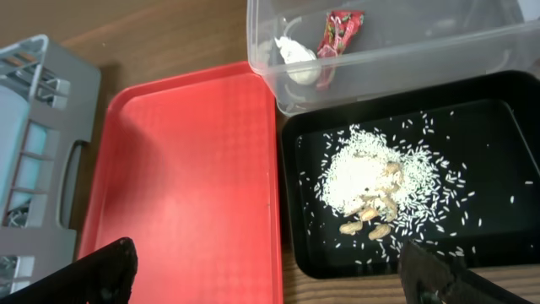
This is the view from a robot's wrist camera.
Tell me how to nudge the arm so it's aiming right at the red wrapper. right: 0.107 m, then up: 0.079 m
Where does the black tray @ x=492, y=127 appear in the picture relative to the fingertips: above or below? above
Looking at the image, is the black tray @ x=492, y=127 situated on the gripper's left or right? right
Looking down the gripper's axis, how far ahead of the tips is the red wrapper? 0.362 m
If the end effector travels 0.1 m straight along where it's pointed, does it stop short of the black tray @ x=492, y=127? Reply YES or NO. YES
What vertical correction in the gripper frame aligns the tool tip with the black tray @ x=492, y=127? down: 0.032 m
